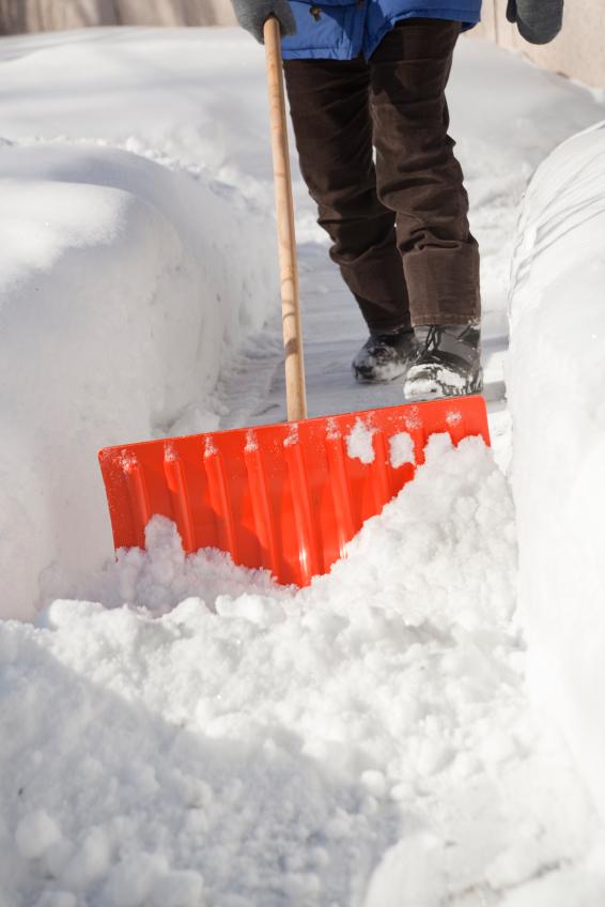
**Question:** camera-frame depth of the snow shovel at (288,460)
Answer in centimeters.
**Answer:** It's about 249.1 centimeters away.

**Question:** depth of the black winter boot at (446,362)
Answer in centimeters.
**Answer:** It's about 285.6 centimeters away.

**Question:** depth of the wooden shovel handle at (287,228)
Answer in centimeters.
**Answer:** It's about 278.1 centimeters away.

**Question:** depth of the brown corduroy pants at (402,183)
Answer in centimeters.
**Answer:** It's about 288.6 centimeters away.

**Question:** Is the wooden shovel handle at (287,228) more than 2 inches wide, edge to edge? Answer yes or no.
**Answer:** no

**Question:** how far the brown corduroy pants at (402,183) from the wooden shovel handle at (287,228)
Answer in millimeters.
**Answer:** Best guess: 266 millimeters.

